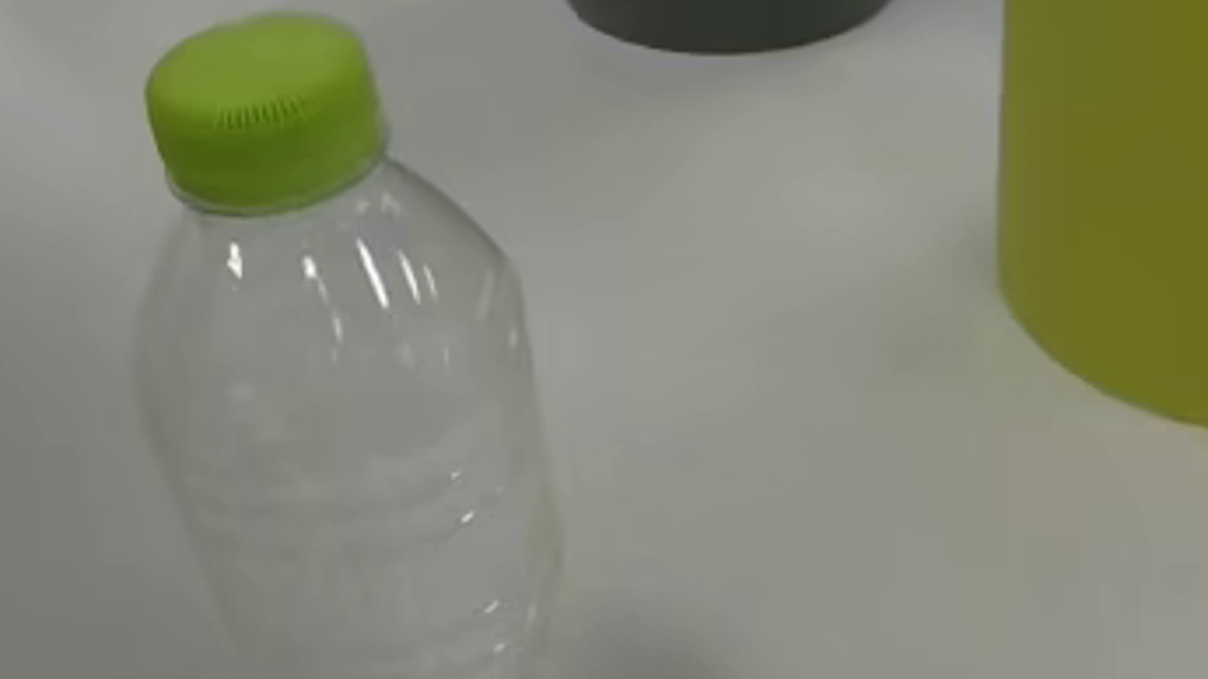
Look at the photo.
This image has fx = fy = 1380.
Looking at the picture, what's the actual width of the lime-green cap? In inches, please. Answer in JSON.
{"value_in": 1.2}
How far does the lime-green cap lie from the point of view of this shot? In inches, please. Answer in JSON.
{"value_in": 7.1}
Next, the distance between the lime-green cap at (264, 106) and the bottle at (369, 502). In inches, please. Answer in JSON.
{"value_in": 2.4}
